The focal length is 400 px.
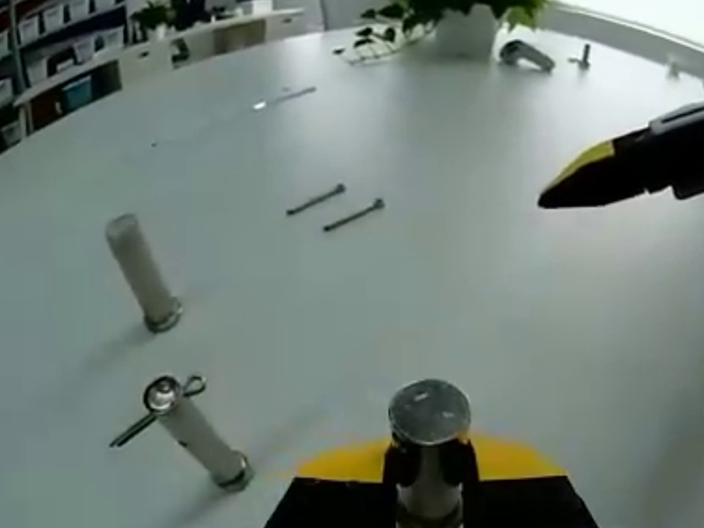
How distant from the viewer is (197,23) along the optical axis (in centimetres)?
299.7

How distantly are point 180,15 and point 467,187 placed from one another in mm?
3811

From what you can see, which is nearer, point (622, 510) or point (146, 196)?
point (622, 510)

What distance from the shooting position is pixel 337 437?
0.515 ft

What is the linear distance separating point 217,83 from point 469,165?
1.842ft

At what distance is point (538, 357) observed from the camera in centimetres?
17.7

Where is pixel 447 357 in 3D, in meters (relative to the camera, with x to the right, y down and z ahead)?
(0.046, 0.046, 0.184)

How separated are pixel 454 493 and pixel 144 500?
0.133m

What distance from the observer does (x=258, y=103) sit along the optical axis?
527 mm

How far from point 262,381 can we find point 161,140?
15.87 inches

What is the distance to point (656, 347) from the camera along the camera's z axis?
168 millimetres

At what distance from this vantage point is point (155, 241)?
0.279m

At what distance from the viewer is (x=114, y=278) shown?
0.817 feet

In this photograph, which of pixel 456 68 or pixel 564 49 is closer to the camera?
pixel 456 68

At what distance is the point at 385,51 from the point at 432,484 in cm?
89.9

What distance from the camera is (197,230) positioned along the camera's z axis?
285mm

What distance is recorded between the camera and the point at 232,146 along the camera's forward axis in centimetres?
40.5

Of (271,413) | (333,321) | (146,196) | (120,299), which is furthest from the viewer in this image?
(146,196)

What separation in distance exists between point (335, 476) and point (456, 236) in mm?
201

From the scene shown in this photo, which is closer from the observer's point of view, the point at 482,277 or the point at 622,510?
the point at 622,510

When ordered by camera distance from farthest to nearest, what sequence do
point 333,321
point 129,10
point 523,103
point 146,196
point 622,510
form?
point 129,10 → point 523,103 → point 146,196 → point 333,321 → point 622,510

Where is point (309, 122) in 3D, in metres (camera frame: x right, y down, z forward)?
(-0.055, -0.167, 0.447)

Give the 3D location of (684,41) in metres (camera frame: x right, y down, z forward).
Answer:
(1.760, -1.279, 1.337)
